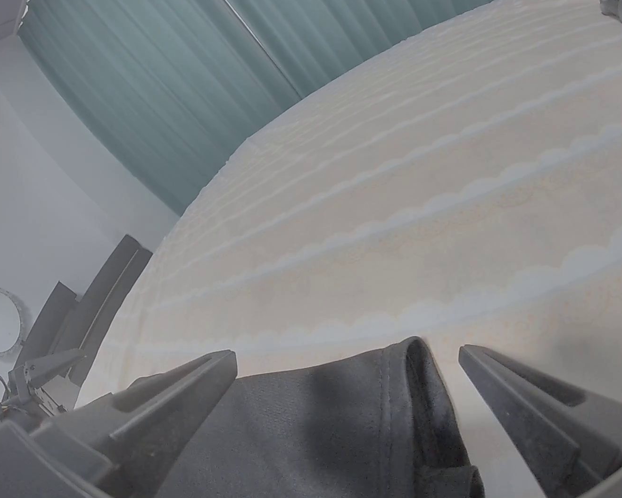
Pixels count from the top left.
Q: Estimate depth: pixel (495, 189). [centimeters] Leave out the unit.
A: 12.5
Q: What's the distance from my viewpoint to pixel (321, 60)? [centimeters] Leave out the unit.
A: 112.9
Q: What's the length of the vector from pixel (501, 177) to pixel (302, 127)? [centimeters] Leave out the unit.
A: 53.7
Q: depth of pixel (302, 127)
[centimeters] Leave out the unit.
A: 57.3
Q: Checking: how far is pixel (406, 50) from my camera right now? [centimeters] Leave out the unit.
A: 55.6
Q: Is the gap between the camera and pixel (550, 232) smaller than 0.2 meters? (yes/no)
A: Yes.
